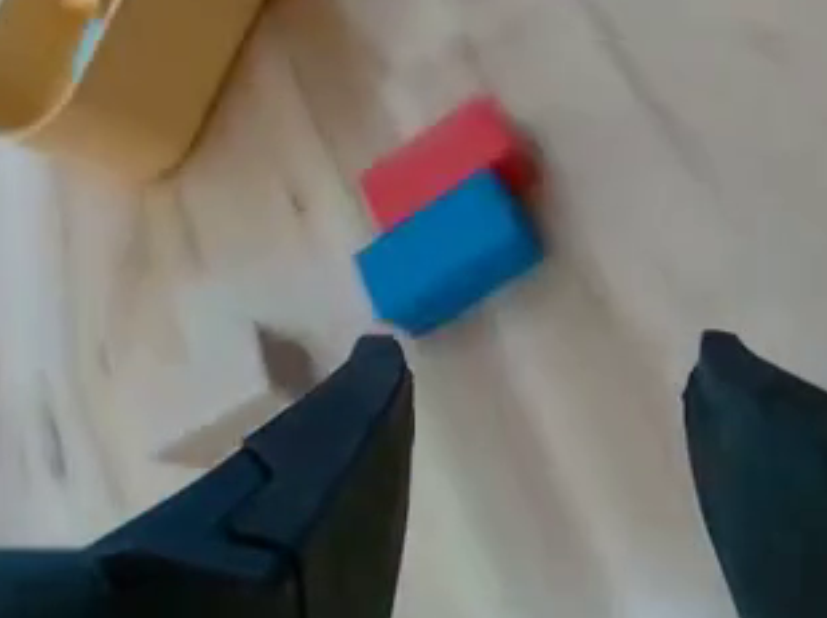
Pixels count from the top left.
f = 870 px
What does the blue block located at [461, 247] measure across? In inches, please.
1.5 in
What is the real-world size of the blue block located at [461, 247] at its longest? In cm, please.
6.2 cm
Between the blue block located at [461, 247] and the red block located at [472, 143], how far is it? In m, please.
0.040 m
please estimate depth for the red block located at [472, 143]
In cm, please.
31.6 cm
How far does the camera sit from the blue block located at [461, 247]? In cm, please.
30.3 cm
